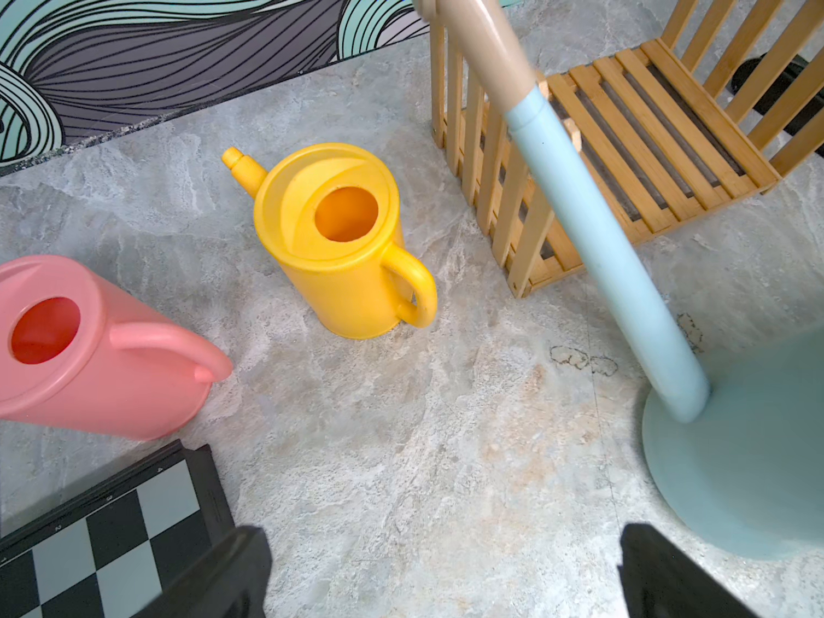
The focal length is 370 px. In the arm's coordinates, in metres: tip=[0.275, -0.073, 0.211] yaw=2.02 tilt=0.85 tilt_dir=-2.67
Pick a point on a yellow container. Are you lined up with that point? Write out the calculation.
Yellow container: at (326, 197)
Where the gripper would land, going straight down: (448, 508)
Offset right in the picture ≈ -0.078 m
Offset up in the picture ≈ 0.179 m
Picture right, in the arm's axes = (cos(yaw), sin(yaw)) = (cos(2.02), sin(2.02)) = (-0.434, 0.901)
Picture up, in the arm's axes = (-sin(yaw), cos(yaw)) = (-0.901, -0.434)
Move = offset right · picture right + offset up · picture up = -0.078 · (-0.434, 0.901) + 0.179 · (-0.901, -0.434) = (-0.127, -0.148) m
Target = tip + move = (0.275, -0.073) + (-0.127, -0.148) = (0.148, -0.221) m
Distance to move = √((-0.127)² + (-0.148)²) = 0.195 m
Lined up (within 0.02 m)? 0.195 ≥ 0.02, so no
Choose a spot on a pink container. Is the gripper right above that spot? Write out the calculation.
Pink container: at (35, 351)
Where the gripper would land, going straight down: (448, 508)
Offset right in the picture ≈ -0.250 m
Offset up in the picture ≈ 0.085 m
Picture right, in the arm's axes = (cos(yaw), sin(yaw)) = (cos(2.02), sin(2.02)) = (-0.434, 0.901)
Picture up, in the arm's axes = (-sin(yaw), cos(yaw)) = (-0.901, -0.434)
Move = offset right · picture right + offset up · picture up = -0.250 · (-0.434, 0.901) + 0.085 · (-0.901, -0.434) = (0.032, -0.262) m
Target = tip + move = (0.275, -0.073) + (0.032, -0.262) = (0.307, -0.335) m
Distance to move = √(0.032² + (-0.262)²) = 0.264 m
Lined up (within 0.02 m)? 0.264 ≥ 0.02, so no
